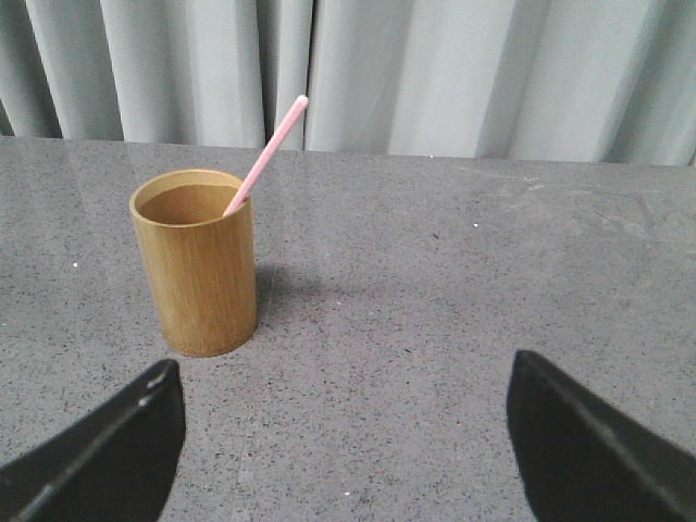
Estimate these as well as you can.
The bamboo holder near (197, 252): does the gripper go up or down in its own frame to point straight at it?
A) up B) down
B) down
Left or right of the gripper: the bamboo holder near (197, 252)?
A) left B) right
A) left
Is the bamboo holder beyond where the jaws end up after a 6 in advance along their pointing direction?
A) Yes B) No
A) Yes
